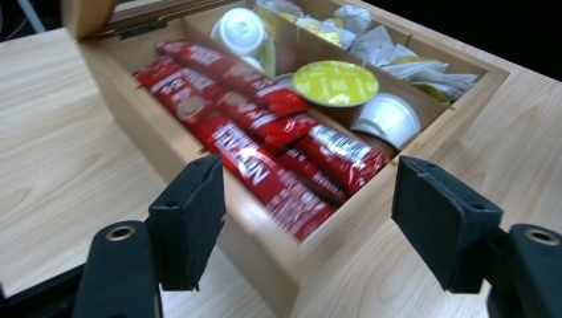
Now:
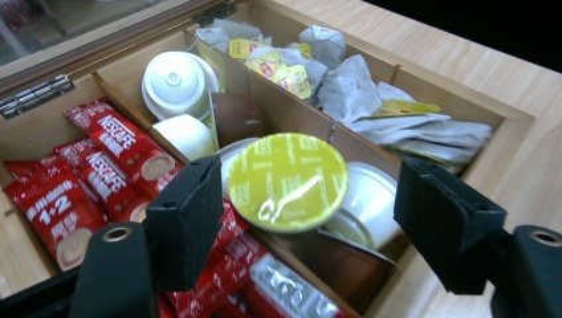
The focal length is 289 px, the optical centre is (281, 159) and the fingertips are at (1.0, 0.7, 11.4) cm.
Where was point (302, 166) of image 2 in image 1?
[345, 76]
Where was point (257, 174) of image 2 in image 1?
[314, 78]
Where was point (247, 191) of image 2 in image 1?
[308, 85]
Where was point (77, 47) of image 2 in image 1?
out of view
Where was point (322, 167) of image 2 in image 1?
[359, 78]
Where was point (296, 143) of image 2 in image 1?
[339, 66]
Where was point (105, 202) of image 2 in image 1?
[203, 89]
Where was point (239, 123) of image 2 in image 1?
[289, 63]
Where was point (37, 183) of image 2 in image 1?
[157, 72]
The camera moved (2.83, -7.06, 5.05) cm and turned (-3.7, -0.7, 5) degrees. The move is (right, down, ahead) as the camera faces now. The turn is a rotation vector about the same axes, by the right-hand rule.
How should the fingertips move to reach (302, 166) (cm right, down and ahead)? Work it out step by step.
Same point in image 1: (345, 76)
Lens distortion: small
With the camera's turn undone = (345, 76) rotated by (3.7, 0.7, -5) degrees = (342, 50)
Parallax in y = 50 - 166 = -116 px
Pixels from centre = 50 - 159 = -109 px
Depth = (focal length * move down - pixels from centre * move ahead) / parallax = (289 * (-7.06) - (-109) * 5.05) / (-116) = (-2040.34 - (-550.45)) / (-116) = -1489.89 / (-116) = 12.8 cm
Right of the camera = (x - centre x) * depth / focal length = (302 - 281) * 12.8 / 289 = 0.9 cm
Down from the camera = (y - centre y) * depth / focal length = (166 - 159) * 12.8 / 289 = 0.3 cm
Offset = (right, down, depth) - fingertips = (0.9, 0.3, 12.8) - (1.0, 0.7, 11.4) = (-0.1, -0.4, 1.4) cm
Would closing now pinch that exact spot? no
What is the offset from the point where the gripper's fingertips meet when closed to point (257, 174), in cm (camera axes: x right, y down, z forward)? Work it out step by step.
Same point in image 1: (314, 78)
Lens distortion: small
With the camera's turn undone = (314, 78) rotated by (3.7, 0.7, -5) degrees = (310, 55)
Parallax in y = 55 - 174 = -119 px
Pixels from centre = 55 - 159 = -104 px
Depth = (focal length * move down - pixels from centre * move ahead) / parallax = (289 * (-7.06) - (-104) * 5.05) / (-119) = (-2040.34 - (-525.2)) / (-119) = -1515.14 / (-119) = 12.7 cm
Right of the camera = (x - centre x) * depth / focal length = (257 - 281) * 12.7 / 289 = -1.1 cm
Down from the camera = (y - centre y) * depth / focal length = (174 - 159) * 12.7 / 289 = 0.7 cm
Offset = (right, down, depth) - fingertips = (-1.1, 0.7, 12.7) - (1.0, 0.7, 11.4) = (-2.1, 0.0, 1.3) cm
Would closing now pinch that exact spot? maybe
